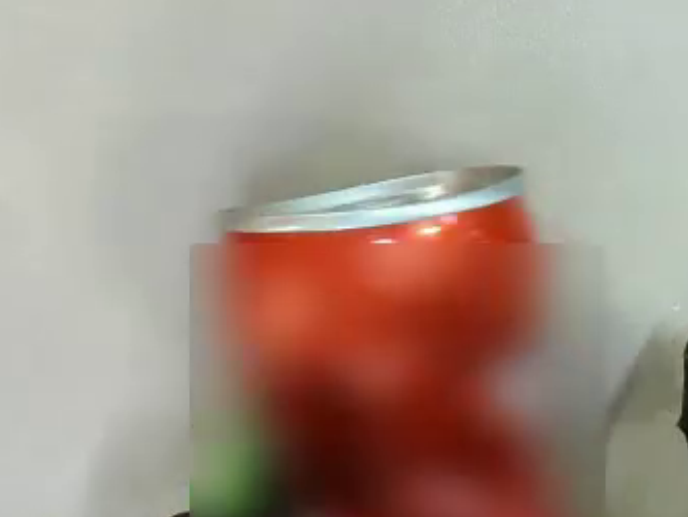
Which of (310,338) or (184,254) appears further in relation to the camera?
(184,254)

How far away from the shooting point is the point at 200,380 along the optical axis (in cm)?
15.8

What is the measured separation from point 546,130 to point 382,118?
33 millimetres

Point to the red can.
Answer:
[394, 384]

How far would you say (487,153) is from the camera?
0.144 meters

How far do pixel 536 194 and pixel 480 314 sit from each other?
0.050 meters

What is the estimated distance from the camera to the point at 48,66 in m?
0.149

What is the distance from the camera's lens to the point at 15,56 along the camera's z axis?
0.149 metres

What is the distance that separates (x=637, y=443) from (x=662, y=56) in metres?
0.085

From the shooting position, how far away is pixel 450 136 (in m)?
0.144

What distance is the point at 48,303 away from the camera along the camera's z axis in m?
0.160

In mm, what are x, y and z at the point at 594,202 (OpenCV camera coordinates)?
(50, -11, 144)

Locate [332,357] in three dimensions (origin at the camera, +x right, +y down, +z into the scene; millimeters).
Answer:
(-2, 14, 103)

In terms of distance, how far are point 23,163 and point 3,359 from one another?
46mm

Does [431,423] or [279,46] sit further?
[279,46]

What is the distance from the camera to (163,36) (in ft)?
0.477

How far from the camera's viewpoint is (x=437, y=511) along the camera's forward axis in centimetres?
10.0

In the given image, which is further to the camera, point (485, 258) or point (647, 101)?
point (647, 101)
